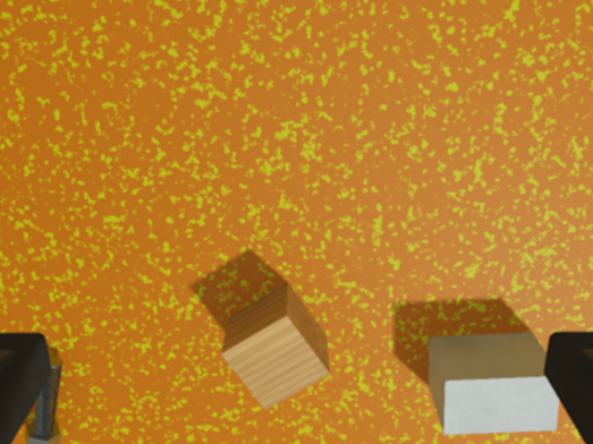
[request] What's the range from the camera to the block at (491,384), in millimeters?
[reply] Roughly 238 millimeters
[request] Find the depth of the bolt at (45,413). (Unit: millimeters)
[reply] Roughly 268 millimeters
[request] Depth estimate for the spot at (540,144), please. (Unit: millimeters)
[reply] Roughly 241 millimeters
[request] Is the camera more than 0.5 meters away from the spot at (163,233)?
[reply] Nope
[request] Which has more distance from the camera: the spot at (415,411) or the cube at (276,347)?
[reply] The spot at (415,411)
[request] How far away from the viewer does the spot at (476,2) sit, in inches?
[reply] Roughly 8.9 inches
